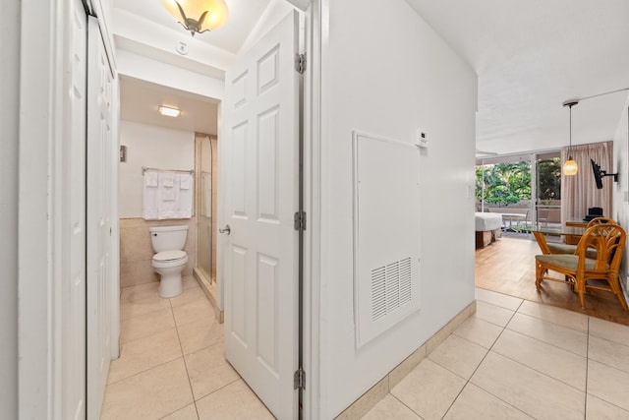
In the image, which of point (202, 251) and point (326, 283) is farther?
point (202, 251)

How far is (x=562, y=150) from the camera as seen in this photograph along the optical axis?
6055 mm

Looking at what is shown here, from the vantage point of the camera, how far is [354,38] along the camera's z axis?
4.12 feet

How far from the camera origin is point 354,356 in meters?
1.26

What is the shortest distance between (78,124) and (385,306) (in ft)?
5.47

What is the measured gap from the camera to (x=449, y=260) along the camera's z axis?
1982mm

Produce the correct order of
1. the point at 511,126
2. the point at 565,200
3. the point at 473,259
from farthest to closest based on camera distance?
the point at 565,200, the point at 511,126, the point at 473,259

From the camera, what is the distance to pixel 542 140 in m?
5.33

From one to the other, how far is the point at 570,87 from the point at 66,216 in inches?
176

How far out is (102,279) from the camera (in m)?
1.35

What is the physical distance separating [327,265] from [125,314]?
246 centimetres

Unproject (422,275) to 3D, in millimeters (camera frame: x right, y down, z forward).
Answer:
(739, 452, 1683)

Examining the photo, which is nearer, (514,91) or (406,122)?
(406,122)

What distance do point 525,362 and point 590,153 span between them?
6907 millimetres

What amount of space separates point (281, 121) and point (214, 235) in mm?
2442

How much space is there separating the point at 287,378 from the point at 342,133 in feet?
4.06

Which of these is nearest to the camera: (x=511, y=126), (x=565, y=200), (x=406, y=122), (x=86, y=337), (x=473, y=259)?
(x=86, y=337)

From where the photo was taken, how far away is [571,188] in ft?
19.5

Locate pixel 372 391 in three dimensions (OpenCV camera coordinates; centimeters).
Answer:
(32, 101, 136)

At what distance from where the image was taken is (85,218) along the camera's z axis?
108 cm

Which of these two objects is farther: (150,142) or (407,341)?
(150,142)

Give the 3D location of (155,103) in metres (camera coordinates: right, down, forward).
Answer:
(-1.74, -1.17, 2.69)

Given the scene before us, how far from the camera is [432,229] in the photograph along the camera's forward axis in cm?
181
